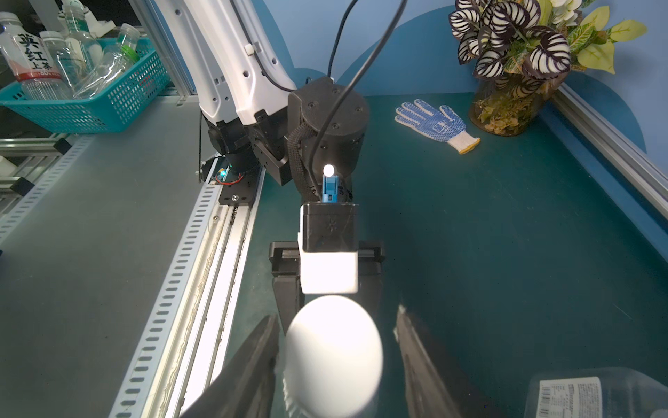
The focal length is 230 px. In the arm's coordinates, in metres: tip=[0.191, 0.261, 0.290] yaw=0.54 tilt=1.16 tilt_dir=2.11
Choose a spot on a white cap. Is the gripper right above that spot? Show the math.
White cap: pixel (334, 354)
Spot straight below the gripper: (347, 331)
Offset right in the picture ≈ -0.005 m
Offset up in the picture ≈ -0.008 m
Picture right, in the arm's axes = (cos(yaw), sin(yaw)) = (cos(0.54), sin(0.54)) = (0.858, 0.514)
Picture up, in the arm's axes = (-sin(yaw), cos(yaw)) = (-0.514, 0.858)
Move = offset right × picture right + offset up × picture up = -0.005 × (0.858, 0.514) + (-0.008) × (-0.514, 0.858) = (0.000, -0.009) m
New position = tip + move = (0.191, 0.261) + (0.000, -0.009) = (0.191, 0.252) m
Length of the move = √(0.000² + (-0.009)²) = 0.009 m
Lined up (within 0.02 m)? 0.009 < 0.02, so yes
